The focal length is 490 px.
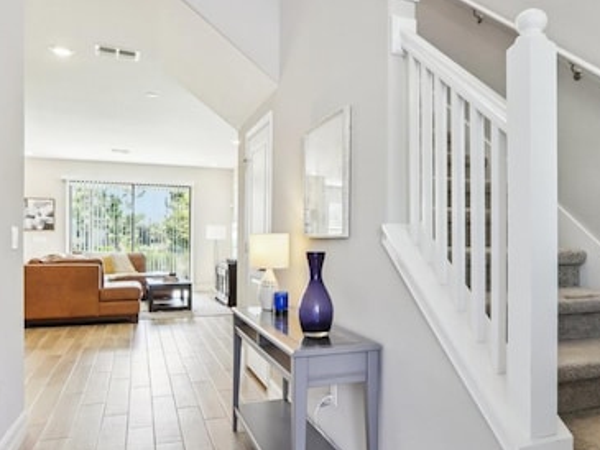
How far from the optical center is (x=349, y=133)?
2244 millimetres

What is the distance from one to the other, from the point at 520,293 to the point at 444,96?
0.78 m

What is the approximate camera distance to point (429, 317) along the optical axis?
61.9 inches

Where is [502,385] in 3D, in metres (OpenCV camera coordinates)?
(0.56, 0.45, 1.29)

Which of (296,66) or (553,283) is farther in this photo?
(296,66)

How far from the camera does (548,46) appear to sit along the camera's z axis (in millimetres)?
1194

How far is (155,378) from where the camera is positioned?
412 cm

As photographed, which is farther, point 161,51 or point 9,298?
point 161,51

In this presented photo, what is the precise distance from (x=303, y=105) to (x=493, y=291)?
72.5 inches

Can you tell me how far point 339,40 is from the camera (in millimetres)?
2348

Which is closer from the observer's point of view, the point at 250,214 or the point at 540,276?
the point at 540,276

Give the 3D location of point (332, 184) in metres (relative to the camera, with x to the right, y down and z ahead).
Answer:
(0.17, -0.20, 2.43)

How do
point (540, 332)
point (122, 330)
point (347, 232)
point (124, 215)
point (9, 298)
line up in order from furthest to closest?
point (124, 215) → point (122, 330) → point (9, 298) → point (347, 232) → point (540, 332)

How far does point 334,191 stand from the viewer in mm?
2412

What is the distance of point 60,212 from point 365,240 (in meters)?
9.48

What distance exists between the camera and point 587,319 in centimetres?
193

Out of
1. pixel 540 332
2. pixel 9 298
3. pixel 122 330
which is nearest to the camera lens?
pixel 540 332

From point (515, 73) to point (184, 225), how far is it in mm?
10156

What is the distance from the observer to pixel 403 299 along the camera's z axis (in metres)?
1.78

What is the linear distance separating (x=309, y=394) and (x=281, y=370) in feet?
2.59

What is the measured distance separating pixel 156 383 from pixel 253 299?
101 cm

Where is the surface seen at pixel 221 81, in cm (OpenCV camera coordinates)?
(-57, -108, 383)

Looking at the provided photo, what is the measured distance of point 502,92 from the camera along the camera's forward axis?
9.61ft
